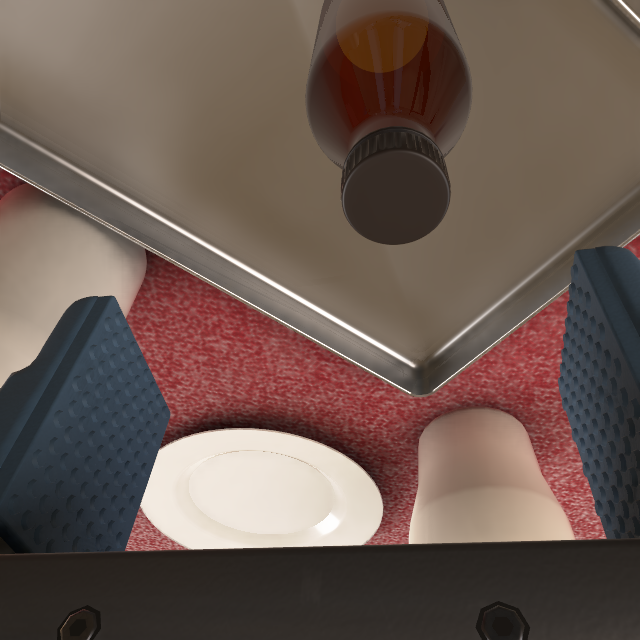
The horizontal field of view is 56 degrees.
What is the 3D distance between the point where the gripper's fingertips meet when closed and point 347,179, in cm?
6.1

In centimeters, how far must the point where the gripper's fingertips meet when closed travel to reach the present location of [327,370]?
35.7

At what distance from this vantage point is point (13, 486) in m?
0.091

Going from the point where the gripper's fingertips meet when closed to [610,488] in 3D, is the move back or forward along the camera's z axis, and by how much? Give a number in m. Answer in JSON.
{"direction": "back", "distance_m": 0.031}

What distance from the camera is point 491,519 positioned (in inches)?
15.98

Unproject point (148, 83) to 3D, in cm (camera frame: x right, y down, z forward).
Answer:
(-9.6, -13.2, 33.8)

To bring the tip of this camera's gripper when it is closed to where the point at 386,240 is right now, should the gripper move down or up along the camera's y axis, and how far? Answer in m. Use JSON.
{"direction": "up", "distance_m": 0.029}

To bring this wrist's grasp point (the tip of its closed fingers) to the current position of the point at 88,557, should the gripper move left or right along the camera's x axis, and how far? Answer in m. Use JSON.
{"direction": "left", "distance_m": 0.032}

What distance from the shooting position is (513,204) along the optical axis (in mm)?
374

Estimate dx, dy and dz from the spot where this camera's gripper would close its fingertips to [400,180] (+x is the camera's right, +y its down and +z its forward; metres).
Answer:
(0.018, -0.044, 0.040)

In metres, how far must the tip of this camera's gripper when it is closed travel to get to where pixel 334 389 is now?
0.373

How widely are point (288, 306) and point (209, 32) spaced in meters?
0.180

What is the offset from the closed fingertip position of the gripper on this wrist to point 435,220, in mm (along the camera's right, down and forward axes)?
(29, -34, 48)

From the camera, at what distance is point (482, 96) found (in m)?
0.332

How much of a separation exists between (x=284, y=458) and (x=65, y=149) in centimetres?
32.4

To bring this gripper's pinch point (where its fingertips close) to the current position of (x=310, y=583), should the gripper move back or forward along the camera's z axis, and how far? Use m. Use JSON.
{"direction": "back", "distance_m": 0.068}

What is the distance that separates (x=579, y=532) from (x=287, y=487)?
1.001 feet

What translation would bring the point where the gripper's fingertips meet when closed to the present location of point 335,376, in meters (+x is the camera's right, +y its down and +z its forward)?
(0.007, 0.041, 0.359)

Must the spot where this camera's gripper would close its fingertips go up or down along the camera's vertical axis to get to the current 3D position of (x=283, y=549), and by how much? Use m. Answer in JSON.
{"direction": "down", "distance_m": 0.021}

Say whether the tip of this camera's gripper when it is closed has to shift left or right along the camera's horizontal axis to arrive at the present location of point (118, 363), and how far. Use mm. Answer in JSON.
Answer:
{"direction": "left", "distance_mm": 47}
